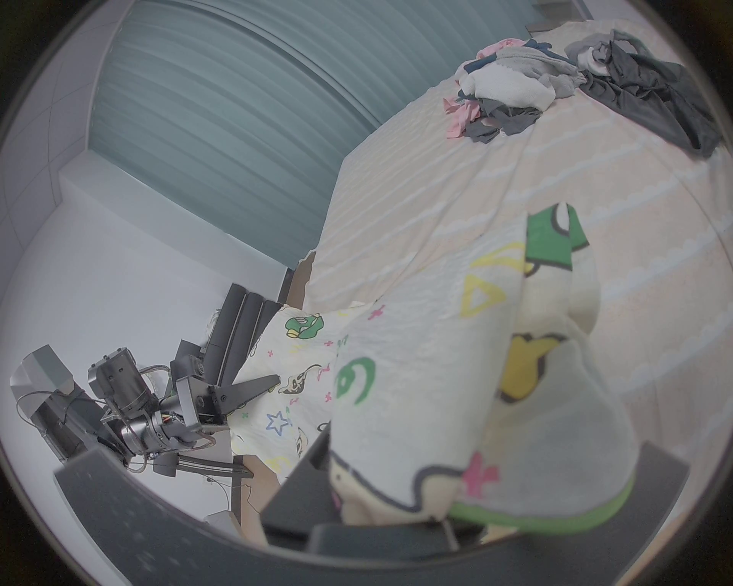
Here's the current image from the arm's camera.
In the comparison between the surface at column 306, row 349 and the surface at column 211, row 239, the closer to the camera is the surface at column 306, row 349.
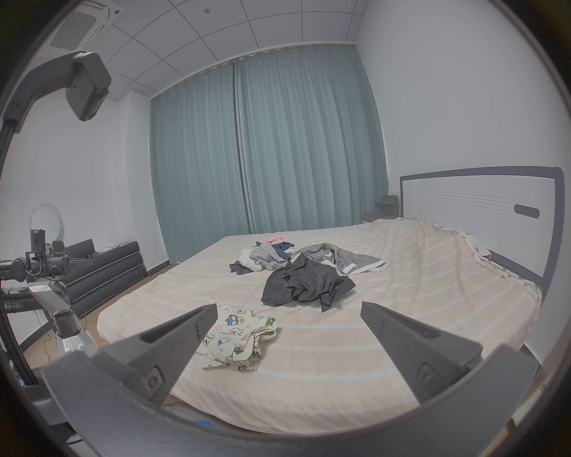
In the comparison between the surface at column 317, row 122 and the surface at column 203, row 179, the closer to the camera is the surface at column 317, row 122.
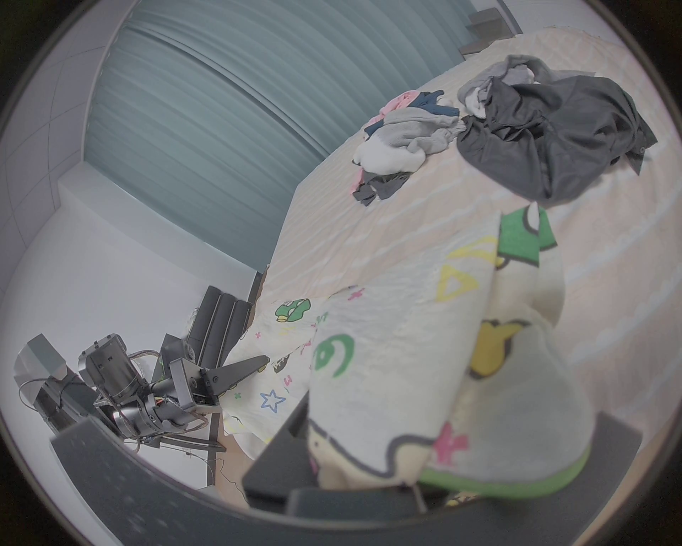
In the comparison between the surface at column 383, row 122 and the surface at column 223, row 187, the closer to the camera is the surface at column 383, row 122.
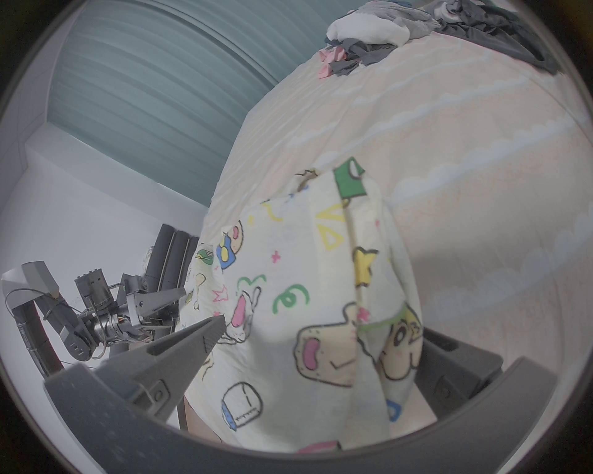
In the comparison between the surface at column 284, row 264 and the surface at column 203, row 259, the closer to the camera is the surface at column 284, row 264.
